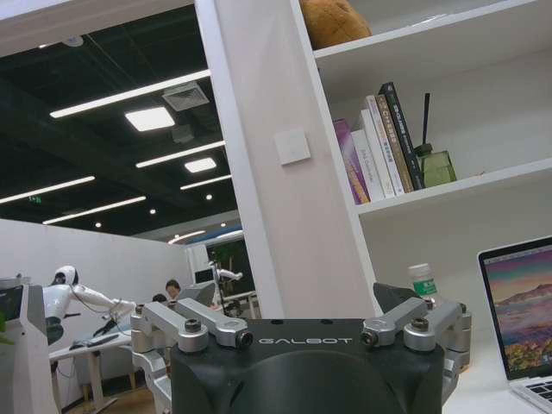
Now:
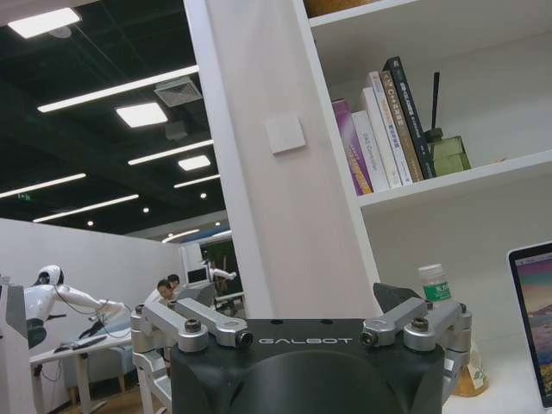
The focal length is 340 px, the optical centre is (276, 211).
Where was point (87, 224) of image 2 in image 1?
[95, 226]
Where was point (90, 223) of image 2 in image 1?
[98, 225]
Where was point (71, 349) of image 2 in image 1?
[85, 347]
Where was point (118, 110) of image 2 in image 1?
[127, 115]
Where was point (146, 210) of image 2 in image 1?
[152, 211]
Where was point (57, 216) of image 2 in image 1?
[66, 217]
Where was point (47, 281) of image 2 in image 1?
[63, 281]
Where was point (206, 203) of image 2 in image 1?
[212, 204]
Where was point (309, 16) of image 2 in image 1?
[313, 49]
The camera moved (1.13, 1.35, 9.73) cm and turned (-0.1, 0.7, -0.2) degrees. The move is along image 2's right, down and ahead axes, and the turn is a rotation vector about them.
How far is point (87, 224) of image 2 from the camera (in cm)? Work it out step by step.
In image 1: (95, 226)
Lens distortion: small
Without the rotation = (95, 226) rotated by (0.1, -0.7, 0.2) degrees = (90, 225)
Parallax in x = 90 - 87 = 3 px, too small to triangulate
Estimated depth: about 643.3 cm
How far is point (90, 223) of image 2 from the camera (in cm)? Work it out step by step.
In image 1: (98, 225)
Lens distortion: small
Without the rotation = (98, 225) rotated by (0.1, -0.7, 0.2) degrees = (93, 224)
Parallax in x = 93 - 90 = 3 px, too small to triangulate
Estimated depth: about 642.6 cm
